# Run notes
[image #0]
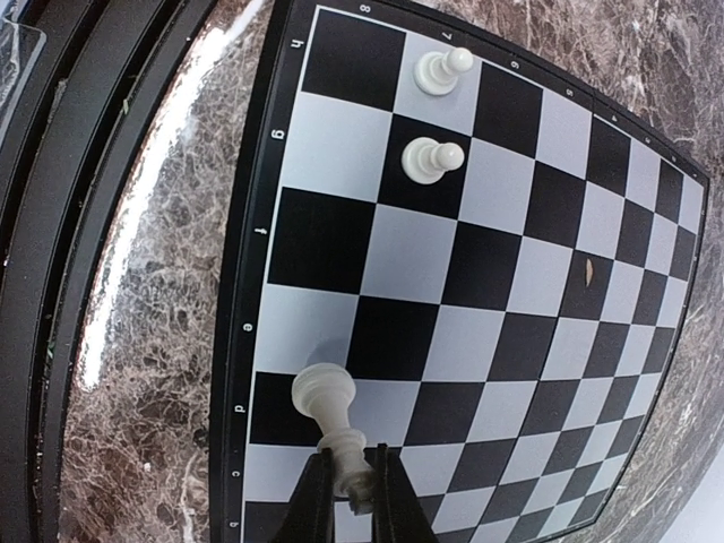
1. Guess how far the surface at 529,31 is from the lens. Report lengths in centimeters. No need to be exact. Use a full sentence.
The range from the camera to the surface at 529,31 is 15 cm.
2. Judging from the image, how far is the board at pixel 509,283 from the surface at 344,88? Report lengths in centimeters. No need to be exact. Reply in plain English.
Straight-line distance, the board at pixel 509,283 to the surface at 344,88: 10 cm.
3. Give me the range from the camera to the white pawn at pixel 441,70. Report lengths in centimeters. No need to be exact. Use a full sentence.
The depth of the white pawn at pixel 441,70 is 11 cm.
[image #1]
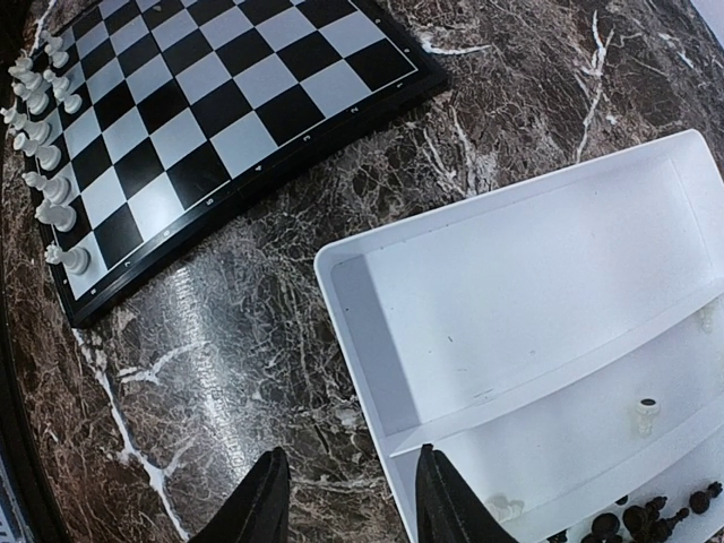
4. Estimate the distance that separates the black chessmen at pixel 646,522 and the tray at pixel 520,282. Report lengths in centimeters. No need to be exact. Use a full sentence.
distance from the black chessmen at pixel 646,522 to the tray at pixel 520,282 is roughly 19 cm
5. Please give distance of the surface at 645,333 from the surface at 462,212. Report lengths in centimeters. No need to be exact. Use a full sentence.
The vector from the surface at 645,333 to the surface at 462,212 has a length of 14 cm.
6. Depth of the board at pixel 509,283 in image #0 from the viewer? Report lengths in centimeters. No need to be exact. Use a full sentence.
From the look of it, the board at pixel 509,283 in image #0 is 15 cm from the camera.
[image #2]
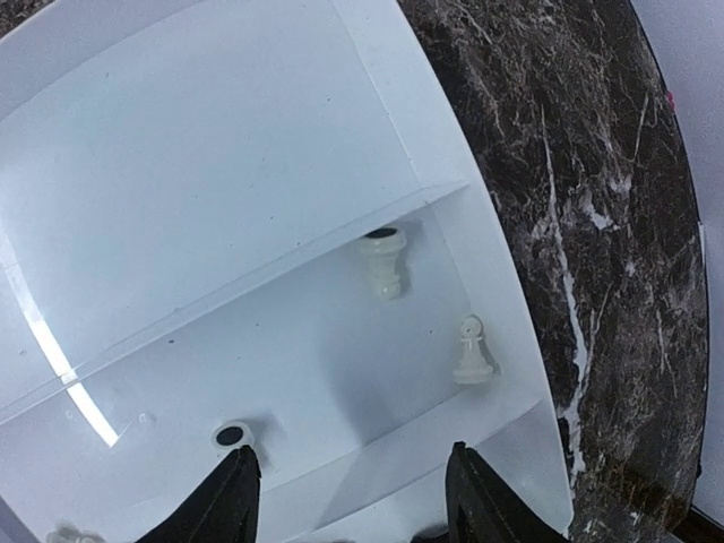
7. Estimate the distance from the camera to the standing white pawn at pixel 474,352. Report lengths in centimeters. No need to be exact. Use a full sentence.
From where the picture was taken, the standing white pawn at pixel 474,352 is about 14 cm away.
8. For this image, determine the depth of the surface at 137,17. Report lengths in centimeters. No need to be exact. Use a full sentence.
The depth of the surface at 137,17 is 11 cm.
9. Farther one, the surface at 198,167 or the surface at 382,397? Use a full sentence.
When the surface at 198,167 and the surface at 382,397 are compared by camera distance, the farther is the surface at 382,397.
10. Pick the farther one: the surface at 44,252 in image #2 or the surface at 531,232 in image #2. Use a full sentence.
Checking the surface at 44,252 in image #2 against the surface at 531,232 in image #2, the farther from the camera turns out to be the surface at 531,232 in image #2.
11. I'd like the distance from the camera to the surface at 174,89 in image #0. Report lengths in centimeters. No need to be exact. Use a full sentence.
Along the camera's viewing axis, the surface at 174,89 in image #0 is 12 cm out.
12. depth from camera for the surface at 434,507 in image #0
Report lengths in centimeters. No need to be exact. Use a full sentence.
The z-distance from the camera to the surface at 434,507 in image #0 is 16 cm.
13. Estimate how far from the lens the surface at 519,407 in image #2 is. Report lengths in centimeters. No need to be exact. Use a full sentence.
The picture puts the surface at 519,407 in image #2 at a depth of 12 cm.
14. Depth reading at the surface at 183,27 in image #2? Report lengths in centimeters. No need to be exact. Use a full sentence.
The picture puts the surface at 183,27 in image #2 at a depth of 11 cm.
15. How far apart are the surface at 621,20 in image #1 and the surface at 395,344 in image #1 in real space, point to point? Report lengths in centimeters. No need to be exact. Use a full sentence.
The estimated distance from the surface at 395,344 in image #1 to the surface at 621,20 in image #1 is 33 cm.
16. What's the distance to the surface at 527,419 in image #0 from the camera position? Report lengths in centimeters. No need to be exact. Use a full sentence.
The range from the camera to the surface at 527,419 in image #0 is 17 cm.
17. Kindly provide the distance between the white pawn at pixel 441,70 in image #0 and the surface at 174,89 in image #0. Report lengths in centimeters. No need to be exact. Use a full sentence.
The distance from the white pawn at pixel 441,70 in image #0 to the surface at 174,89 in image #0 is 9 cm.
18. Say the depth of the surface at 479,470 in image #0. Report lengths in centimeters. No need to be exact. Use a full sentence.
From where the picture was taken, the surface at 479,470 in image #0 is about 17 cm away.
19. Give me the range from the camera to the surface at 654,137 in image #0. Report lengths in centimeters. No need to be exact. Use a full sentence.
The surface at 654,137 in image #0 appears at a camera distance of 16 cm.
